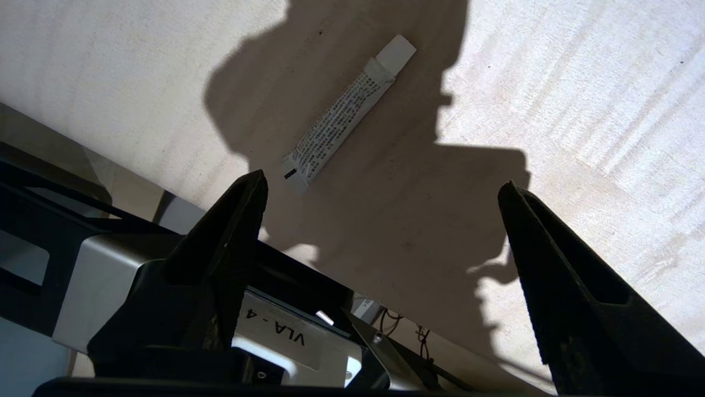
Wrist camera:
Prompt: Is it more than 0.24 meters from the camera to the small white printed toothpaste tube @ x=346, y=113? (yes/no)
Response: no

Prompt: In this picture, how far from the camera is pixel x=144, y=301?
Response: Its depth is about 6.8 centimeters.

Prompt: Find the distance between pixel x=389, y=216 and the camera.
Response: Approximately 16.3 centimeters.

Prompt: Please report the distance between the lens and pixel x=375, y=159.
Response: Close to 15.1 centimeters.

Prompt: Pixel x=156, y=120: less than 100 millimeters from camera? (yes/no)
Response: no

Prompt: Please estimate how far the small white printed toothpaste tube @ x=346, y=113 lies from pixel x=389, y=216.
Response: They're about 5.2 centimeters apart.

